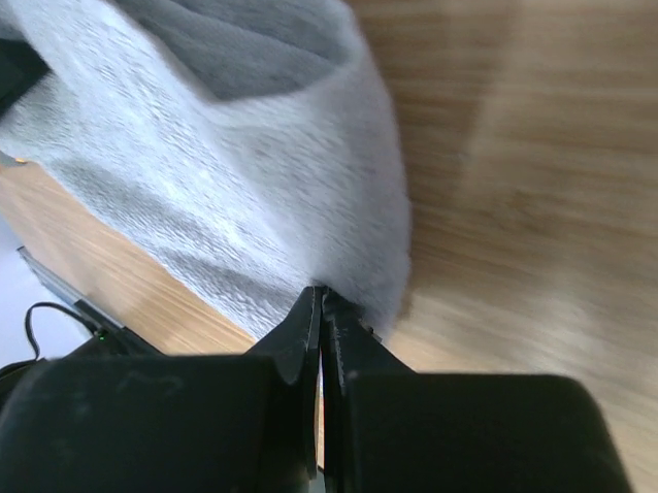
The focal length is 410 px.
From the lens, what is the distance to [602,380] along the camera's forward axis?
4.06 inches

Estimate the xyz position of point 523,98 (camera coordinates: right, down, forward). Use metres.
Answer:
(0.038, -0.029, 0.078)

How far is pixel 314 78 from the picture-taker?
0.101 m

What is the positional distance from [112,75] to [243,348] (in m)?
0.171

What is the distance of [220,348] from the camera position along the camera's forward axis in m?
0.287

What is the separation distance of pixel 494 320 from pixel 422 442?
9.4 centimetres

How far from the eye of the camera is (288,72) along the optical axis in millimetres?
106

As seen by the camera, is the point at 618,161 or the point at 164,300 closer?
the point at 618,161

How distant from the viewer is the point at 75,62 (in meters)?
0.146

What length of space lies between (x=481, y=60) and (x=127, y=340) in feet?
1.600

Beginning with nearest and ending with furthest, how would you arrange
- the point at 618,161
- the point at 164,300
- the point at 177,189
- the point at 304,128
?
the point at 618,161, the point at 304,128, the point at 177,189, the point at 164,300

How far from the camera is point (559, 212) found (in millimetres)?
86

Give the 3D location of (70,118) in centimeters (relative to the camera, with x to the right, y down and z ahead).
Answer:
(-11.4, -5.6, 17.6)

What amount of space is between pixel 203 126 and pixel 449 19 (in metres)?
0.078

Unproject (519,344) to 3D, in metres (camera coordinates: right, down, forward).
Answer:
(0.054, 0.028, 0.114)

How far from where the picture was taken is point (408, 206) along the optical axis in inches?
4.36

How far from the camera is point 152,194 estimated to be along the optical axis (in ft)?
0.575

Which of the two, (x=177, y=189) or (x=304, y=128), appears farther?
(x=177, y=189)

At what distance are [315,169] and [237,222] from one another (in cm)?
5.3

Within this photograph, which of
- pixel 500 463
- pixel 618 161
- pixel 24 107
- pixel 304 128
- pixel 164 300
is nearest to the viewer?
pixel 500 463

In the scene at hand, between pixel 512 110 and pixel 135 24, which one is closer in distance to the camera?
pixel 512 110

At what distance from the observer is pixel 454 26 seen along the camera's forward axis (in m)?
0.078

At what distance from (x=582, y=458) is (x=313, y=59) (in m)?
0.097
